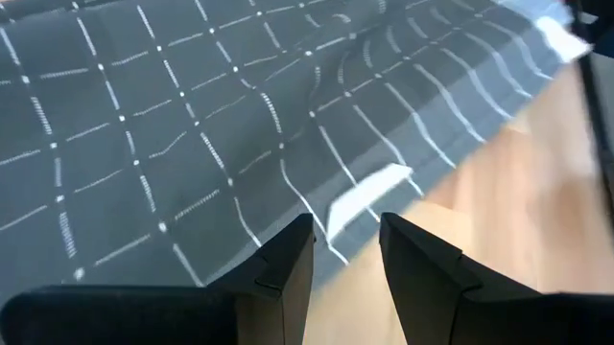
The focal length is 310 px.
The surface at (158,325): less than 2 cm from camera? Write 1 for yes and 0 for no.
Answer: 0
I wonder if the surface at (236,65) is further away from the camera than the surface at (60,264). Write 1 for yes and 0 for no.
Answer: 1
how far between the surface at (60,264) and the surface at (578,278)
Round it.
Answer: 29 cm
Tell me which of the surface at (578,278) and the surface at (136,265) sits nearer to the lens.
Answer: the surface at (136,265)
